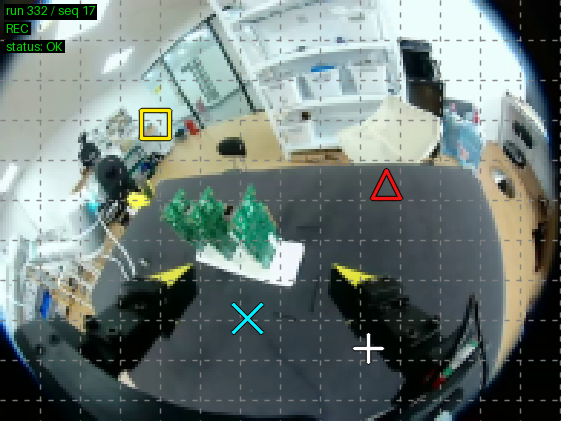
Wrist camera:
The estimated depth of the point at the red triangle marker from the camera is 32cm.
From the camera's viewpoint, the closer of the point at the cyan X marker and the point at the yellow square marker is the point at the cyan X marker.
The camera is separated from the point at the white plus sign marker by 16cm.
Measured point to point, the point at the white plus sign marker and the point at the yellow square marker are 518cm apart.
